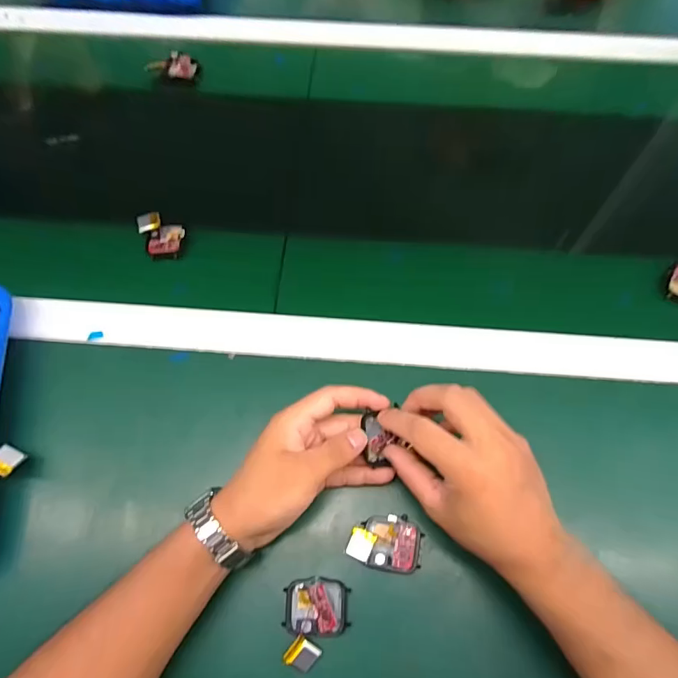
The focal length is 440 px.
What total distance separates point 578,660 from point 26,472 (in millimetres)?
429

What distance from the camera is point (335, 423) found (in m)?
0.333

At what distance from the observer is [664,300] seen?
0.425 meters

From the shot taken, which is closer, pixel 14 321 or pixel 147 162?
pixel 14 321

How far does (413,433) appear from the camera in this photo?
0.911 ft

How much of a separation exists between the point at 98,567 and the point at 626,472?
1.407 ft

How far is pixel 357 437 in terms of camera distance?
315mm

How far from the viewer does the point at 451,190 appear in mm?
1294

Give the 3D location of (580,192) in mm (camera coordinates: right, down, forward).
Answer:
(602, -357, 1117)

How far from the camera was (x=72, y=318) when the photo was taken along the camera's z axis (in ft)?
1.396

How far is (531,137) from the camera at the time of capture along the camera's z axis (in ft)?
3.729

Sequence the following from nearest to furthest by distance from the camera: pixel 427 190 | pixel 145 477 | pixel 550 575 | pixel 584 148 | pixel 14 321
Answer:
pixel 550 575
pixel 145 477
pixel 14 321
pixel 584 148
pixel 427 190

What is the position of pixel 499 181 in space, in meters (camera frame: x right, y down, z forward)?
(0.438, -0.419, 1.228)

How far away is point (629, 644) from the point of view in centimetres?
23.4

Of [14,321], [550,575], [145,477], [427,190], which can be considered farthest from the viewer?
[427,190]

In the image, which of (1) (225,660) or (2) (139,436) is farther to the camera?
(2) (139,436)

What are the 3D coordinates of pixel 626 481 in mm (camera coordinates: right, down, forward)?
(235, 118, 342)

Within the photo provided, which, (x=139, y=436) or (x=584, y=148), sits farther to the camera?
(x=584, y=148)

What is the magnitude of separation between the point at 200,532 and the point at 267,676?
0.403 feet

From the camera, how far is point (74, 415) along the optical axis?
371 millimetres

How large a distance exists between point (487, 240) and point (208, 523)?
1220 millimetres

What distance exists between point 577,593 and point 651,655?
0.048 metres

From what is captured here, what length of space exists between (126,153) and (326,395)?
1.031m
